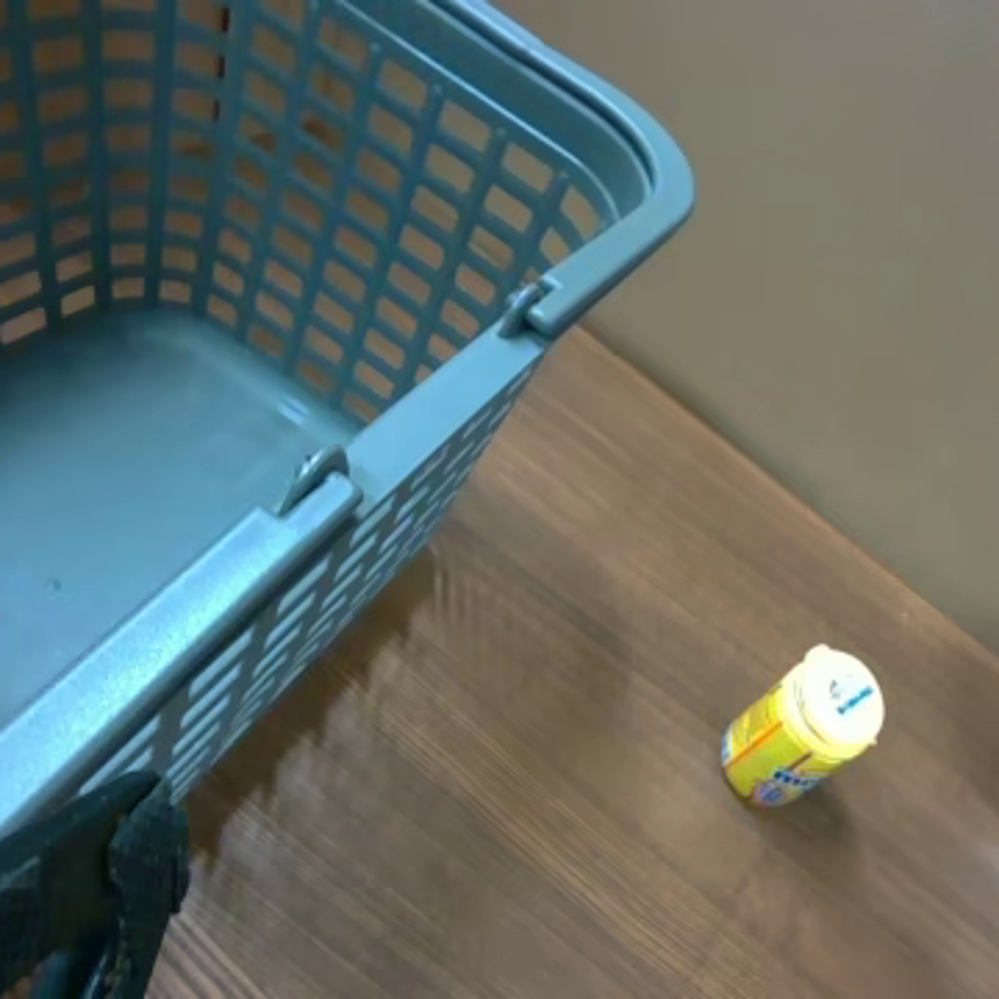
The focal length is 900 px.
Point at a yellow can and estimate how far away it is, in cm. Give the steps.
Pixel: (814, 720)
Edge pixels: (770, 695), (836, 767)
Size in pixels = sqrt((836 - 770)**2 + (767 - 695)**2) = 98 px
Physical size ~ 5.0 cm
Depth = focal length * physical size / size in pixels = 900 * 5.0 / 98 = 45.9 cm
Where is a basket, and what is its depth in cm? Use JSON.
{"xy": [184, 248], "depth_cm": 50.7}
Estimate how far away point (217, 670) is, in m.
0.257
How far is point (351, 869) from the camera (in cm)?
41.6
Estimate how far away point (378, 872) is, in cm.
42.0
